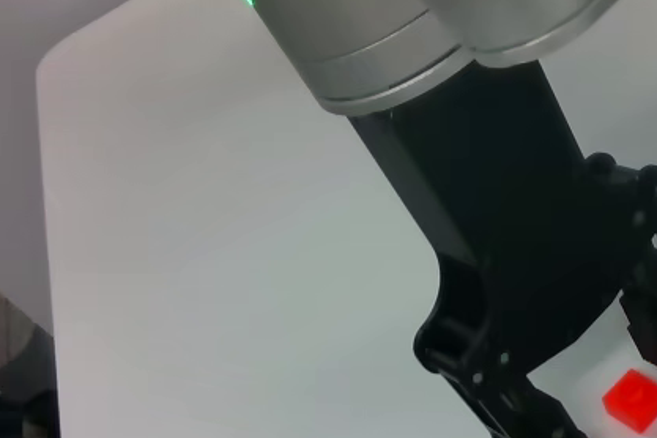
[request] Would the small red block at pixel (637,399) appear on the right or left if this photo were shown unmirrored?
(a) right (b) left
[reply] a
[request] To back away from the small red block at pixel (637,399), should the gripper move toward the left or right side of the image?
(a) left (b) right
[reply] a
